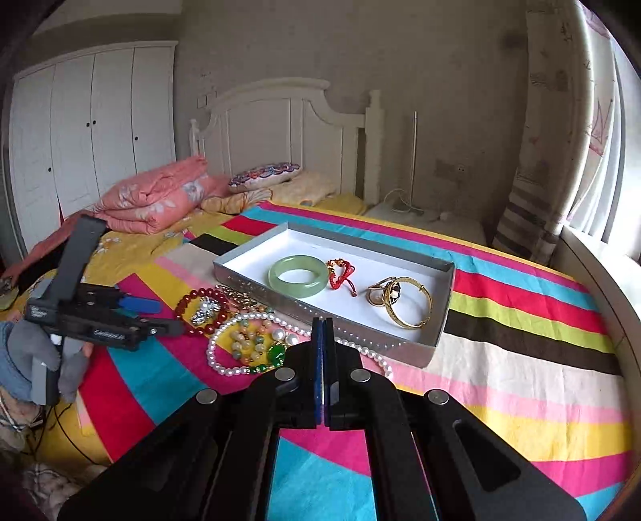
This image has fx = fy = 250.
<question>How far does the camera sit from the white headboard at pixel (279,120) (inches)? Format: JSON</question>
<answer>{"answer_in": 49.0}</answer>
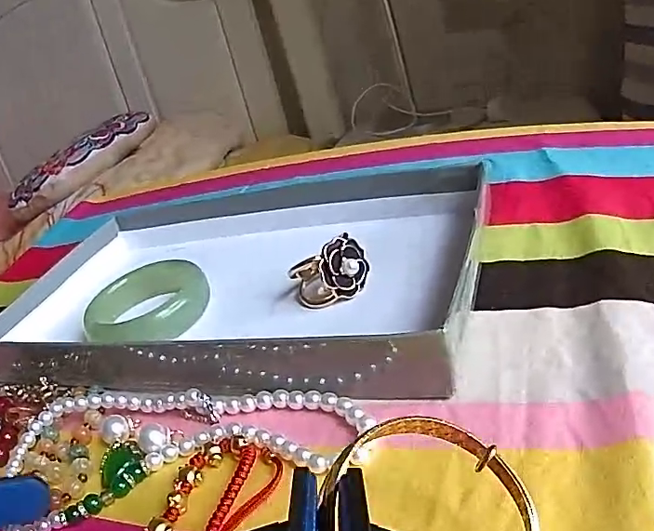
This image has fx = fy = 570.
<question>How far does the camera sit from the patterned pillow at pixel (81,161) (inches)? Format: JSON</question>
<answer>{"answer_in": 41.8}</answer>
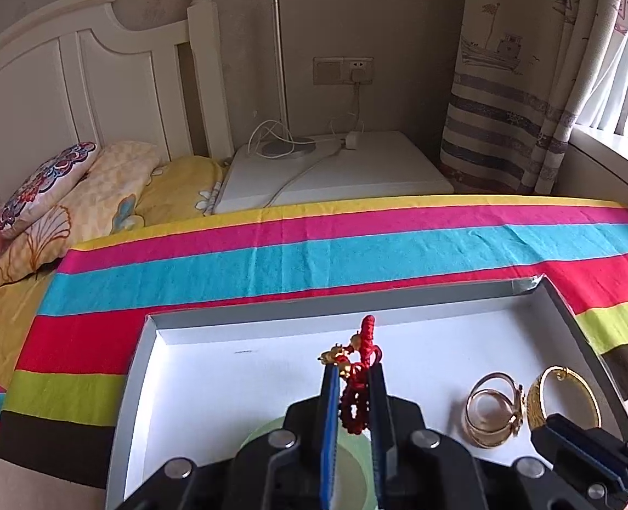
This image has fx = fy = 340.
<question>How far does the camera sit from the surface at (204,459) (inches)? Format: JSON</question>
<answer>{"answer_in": 6.3}</answer>
